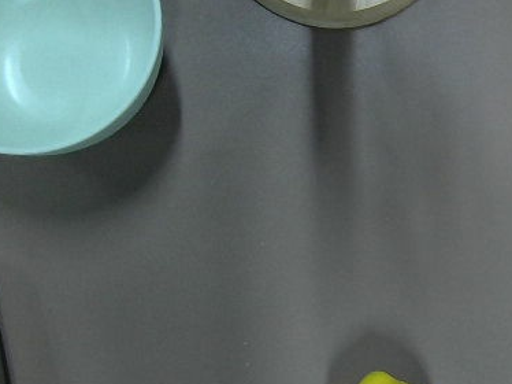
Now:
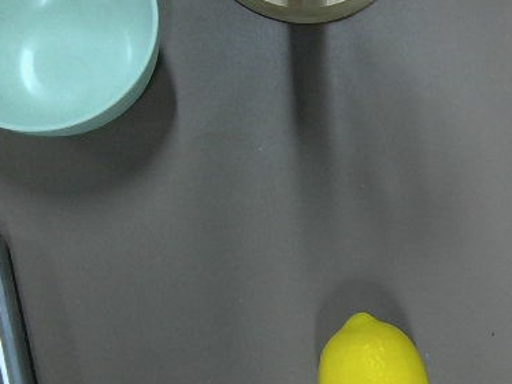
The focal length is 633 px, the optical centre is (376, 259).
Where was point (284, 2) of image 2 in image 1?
[307, 3]
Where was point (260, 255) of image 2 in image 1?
[269, 294]
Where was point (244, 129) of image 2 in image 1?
[256, 149]
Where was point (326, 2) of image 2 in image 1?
[355, 5]
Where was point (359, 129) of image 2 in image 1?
[385, 154]
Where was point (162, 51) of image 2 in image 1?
[166, 56]
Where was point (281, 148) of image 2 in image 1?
[296, 173]
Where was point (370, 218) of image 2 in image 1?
[393, 257]
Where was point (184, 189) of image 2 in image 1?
[186, 215]
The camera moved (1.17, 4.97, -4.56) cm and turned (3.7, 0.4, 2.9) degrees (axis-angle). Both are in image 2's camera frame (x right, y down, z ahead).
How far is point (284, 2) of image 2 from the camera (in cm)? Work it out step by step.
Match in image 1: (307, 3)
Lens distortion: small
With the camera's turn undone = (307, 3) rotated by (-3.7, -0.4, -2.9) degrees = (293, 53)
Shift in y = 53 - 2 = 51 px
Pixels from centre = 53 - 259 = -206 px
Depth = (focal length * move down - pixels from centre * move ahead) / shift = (633 * 4.97 - (-206) * (-4.56)) / 51 = (3146.01 - 939.36) / 51 = 2206.65 / 51 = 43.3 cm
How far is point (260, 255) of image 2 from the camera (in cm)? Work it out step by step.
Match in image 1: (269, 294)
Lens distortion: small
With the camera's turn undone = (269, 294) rotated by (-3.7, -0.4, -2.9) degrees = (267, 341)
Shift in y = 341 - 255 = 86 px
Pixels from centre = 341 - 259 = 82 px
Depth = (focal length * move down - pixels from centre * move ahead) / shift = (633 * 4.97 - 82 * (-4.56)) / 86 = (3146.01 - (-373.92)) / 86 = 3519.93 / 86 = 40.9 cm
